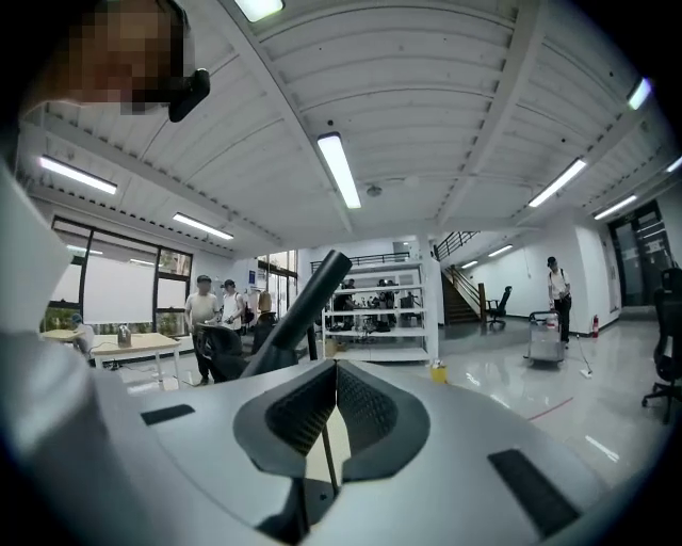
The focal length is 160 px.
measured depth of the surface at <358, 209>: 2944 millimeters.
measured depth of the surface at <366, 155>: 1686 millimeters.
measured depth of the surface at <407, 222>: 3406 millimeters.
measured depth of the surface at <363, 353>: 3011 millimeters.
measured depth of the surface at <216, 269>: 4099 millimeters.
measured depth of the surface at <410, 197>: 2553 millimeters.
